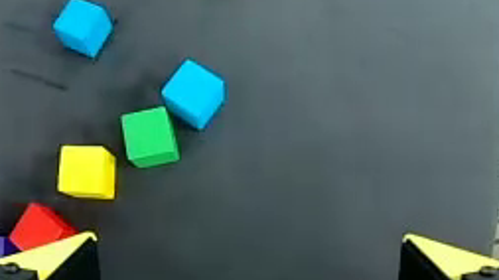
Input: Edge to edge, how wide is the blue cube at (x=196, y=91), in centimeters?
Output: roughly 3.5 cm
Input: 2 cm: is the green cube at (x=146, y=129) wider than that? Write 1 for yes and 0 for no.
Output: 1
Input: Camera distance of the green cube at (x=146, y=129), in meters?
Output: roughly 0.257 m
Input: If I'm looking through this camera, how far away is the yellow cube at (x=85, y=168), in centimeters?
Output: roughly 24.5 cm
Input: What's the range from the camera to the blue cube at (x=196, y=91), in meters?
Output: roughly 0.267 m
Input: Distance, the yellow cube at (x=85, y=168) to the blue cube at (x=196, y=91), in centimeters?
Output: roughly 8.7 cm
